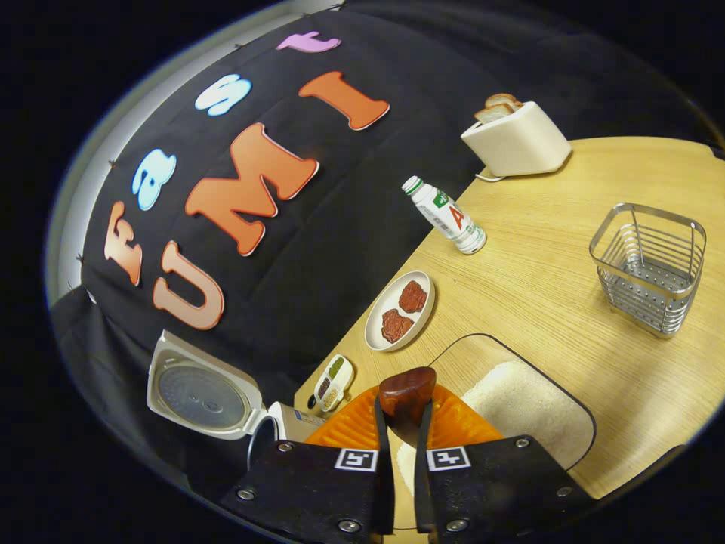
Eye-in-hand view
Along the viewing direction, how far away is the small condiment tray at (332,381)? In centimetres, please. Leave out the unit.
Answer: 56.3
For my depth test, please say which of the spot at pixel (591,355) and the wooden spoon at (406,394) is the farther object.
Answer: spot at pixel (591,355)
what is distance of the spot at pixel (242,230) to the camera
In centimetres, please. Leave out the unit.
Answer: 66.2
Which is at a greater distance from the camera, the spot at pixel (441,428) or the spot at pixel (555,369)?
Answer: spot at pixel (555,369)
